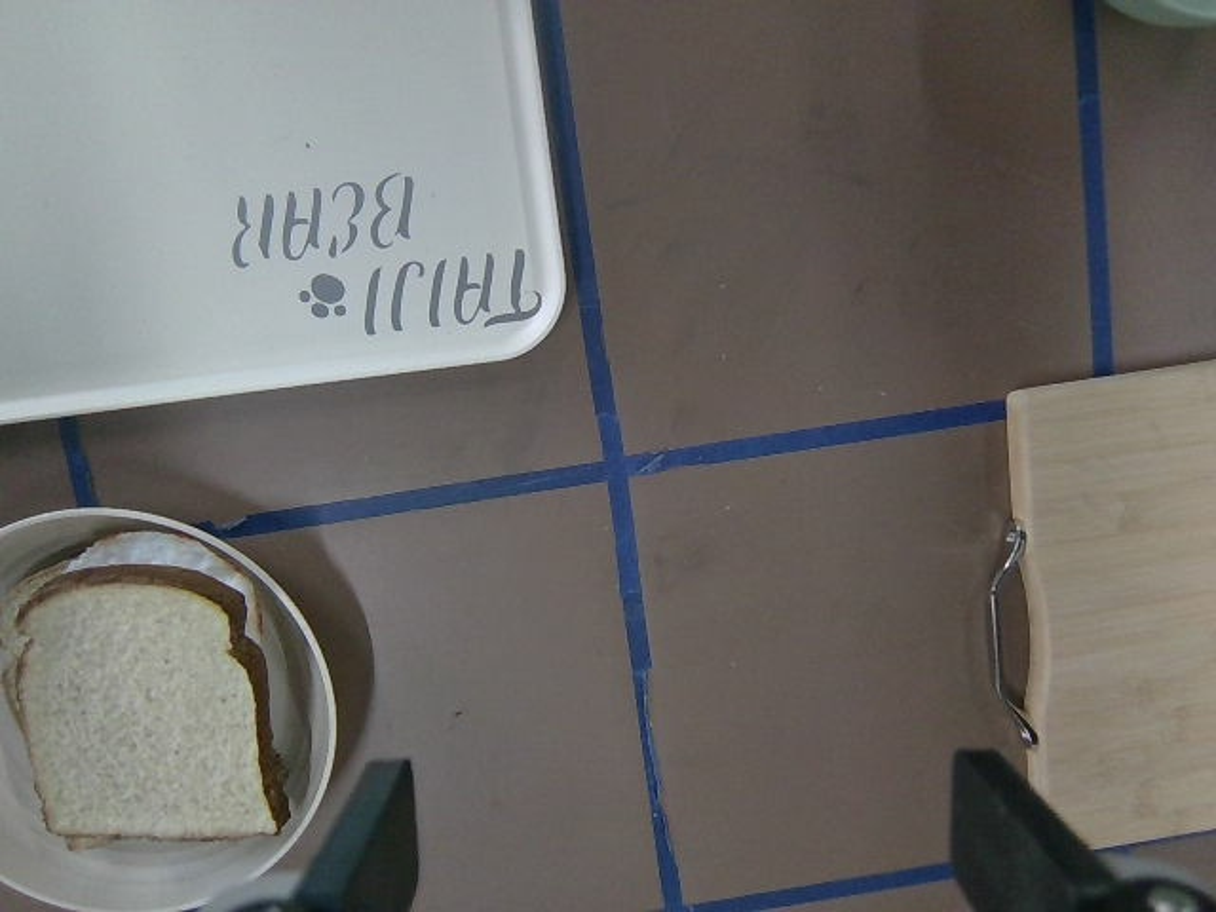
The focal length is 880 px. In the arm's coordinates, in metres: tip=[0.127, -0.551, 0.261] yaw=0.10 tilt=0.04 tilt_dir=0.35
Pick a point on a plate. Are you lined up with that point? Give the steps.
Plate: at (314, 702)
Where the gripper would land: (614, 523)
Gap right in the image ≈ -0.145 m
Gap up in the image ≈ -0.081 m
Image right, in the arm's axes = (cos(yaw), sin(yaw)) = (cos(0.10), sin(0.10)) = (0.995, 0.100)
Image up, in the arm's axes = (-sin(yaw), cos(yaw)) = (-0.100, 0.995)
Move = gap right · image right + gap up · image up = -0.145 · (0.995, 0.100) + (-0.081) · (-0.100, 0.995) = (-0.136, -0.095) m
Target = tip + move = (0.127, -0.551) + (-0.136, -0.095) = (-0.009, -0.646) m
Distance to move = √((-0.136)² + (-0.095)²) = 0.166 m
Lined up (within 0.02 m)? 0.166 ≥ 0.02, so no
